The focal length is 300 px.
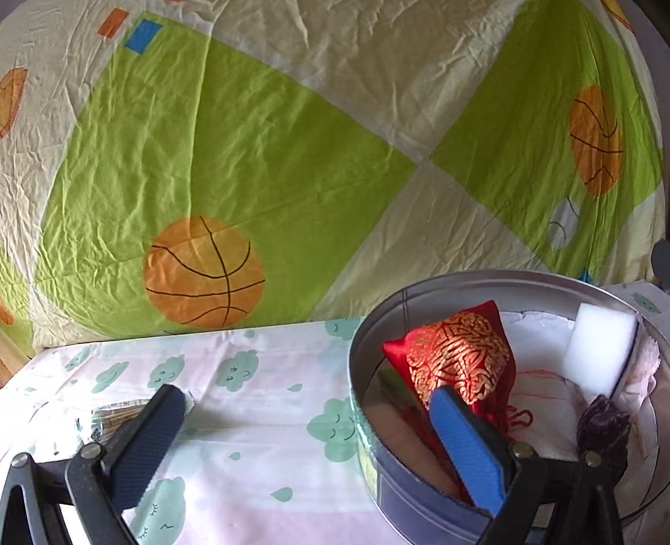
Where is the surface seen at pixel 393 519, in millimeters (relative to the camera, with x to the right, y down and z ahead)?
(36, 129, 115)

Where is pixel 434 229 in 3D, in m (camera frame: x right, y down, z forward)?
(0.112, -0.050, 0.319)

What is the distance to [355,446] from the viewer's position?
182 mm

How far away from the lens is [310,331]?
33.3cm

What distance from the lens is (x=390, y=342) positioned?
0.193m

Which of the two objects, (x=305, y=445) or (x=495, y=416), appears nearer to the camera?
(x=495, y=416)

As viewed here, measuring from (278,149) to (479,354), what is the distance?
23.0 centimetres

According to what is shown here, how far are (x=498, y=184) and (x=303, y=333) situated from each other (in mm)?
290

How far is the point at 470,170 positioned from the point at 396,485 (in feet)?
0.997

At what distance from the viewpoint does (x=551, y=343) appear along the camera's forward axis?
234 mm

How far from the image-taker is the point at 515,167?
291mm

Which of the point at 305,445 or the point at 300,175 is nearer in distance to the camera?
the point at 305,445

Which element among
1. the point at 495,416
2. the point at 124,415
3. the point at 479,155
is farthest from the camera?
the point at 479,155

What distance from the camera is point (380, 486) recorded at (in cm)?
12.1

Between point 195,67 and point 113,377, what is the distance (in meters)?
0.372

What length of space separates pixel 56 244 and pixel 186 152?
0.236 meters

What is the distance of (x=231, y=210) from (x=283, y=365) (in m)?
0.164

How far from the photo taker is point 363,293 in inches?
13.69

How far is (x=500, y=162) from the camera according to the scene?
0.951 feet

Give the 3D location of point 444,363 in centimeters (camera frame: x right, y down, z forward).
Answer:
(5.9, 4.7, 14.6)

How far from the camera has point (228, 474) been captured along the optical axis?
16.1cm

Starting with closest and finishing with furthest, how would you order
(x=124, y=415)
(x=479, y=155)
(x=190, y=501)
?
1. (x=190, y=501)
2. (x=124, y=415)
3. (x=479, y=155)
